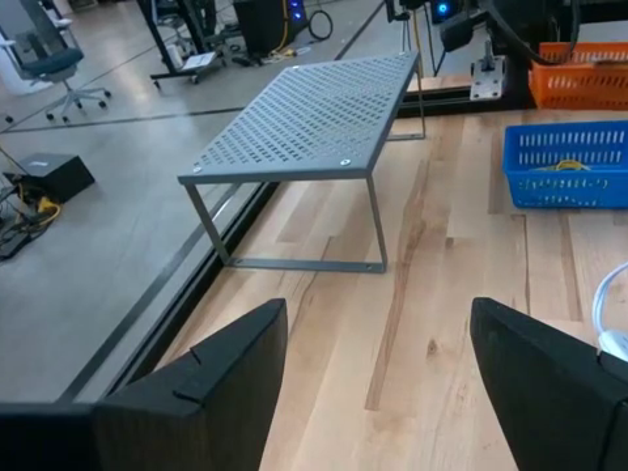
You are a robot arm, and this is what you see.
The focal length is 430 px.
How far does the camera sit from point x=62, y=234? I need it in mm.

2597 mm

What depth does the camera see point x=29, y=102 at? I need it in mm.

4674 mm

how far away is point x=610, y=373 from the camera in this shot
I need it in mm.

63 mm

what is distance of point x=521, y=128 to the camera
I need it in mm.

522 mm

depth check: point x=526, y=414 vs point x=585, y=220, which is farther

point x=585, y=220

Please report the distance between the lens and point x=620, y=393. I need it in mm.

58 mm

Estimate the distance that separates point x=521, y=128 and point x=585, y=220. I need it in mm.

147 mm

